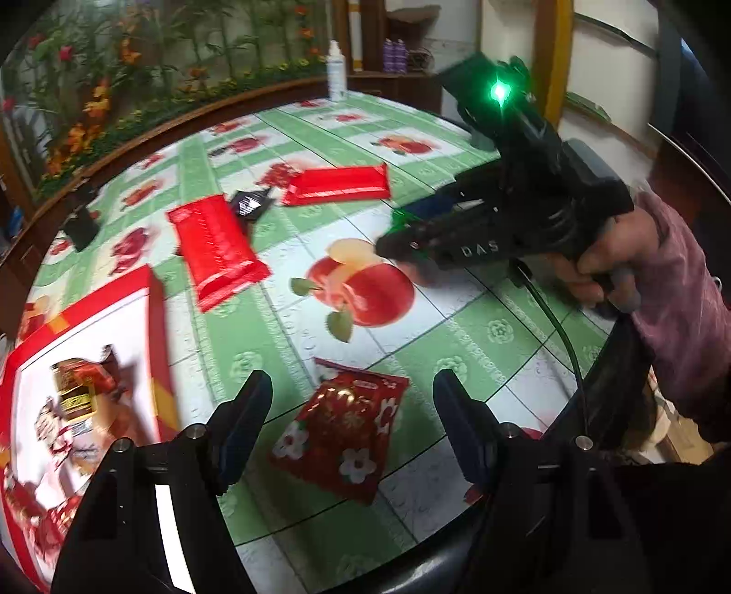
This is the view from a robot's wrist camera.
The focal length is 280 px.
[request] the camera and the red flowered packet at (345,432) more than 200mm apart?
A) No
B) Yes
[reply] A)
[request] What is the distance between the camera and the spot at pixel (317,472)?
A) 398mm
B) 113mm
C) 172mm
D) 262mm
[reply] B)
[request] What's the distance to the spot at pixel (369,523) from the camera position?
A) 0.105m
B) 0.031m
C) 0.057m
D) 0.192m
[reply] A)
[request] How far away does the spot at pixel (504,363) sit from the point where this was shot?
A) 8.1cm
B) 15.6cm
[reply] B)
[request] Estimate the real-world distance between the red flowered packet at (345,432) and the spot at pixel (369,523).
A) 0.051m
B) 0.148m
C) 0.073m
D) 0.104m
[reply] A)
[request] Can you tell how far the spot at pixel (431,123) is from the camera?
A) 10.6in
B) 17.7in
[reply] B)
